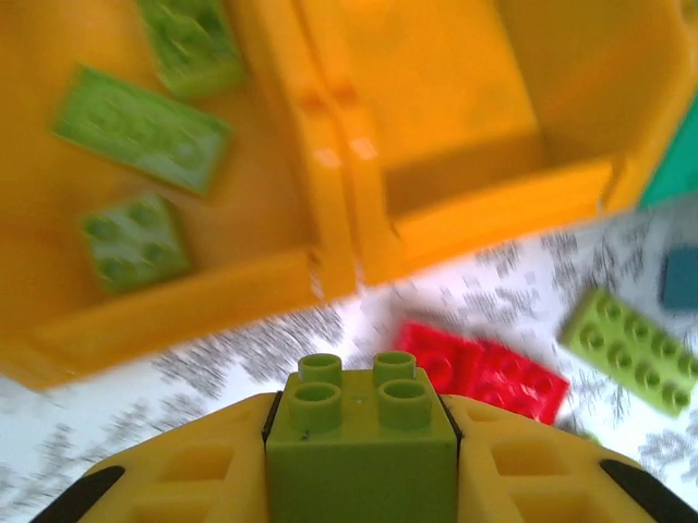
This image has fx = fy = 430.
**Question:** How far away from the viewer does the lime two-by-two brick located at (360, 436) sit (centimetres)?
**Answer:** Approximately 7.3 centimetres.

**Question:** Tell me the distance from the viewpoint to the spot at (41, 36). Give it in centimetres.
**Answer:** 18.0 centimetres.

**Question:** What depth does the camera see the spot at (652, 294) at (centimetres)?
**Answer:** 20.8 centimetres, roughly.

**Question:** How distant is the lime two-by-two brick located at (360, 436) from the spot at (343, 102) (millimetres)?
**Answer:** approx 85 millimetres

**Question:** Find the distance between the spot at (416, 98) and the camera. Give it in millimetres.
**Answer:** Maybe 198 millimetres.

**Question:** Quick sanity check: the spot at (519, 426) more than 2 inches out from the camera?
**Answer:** yep

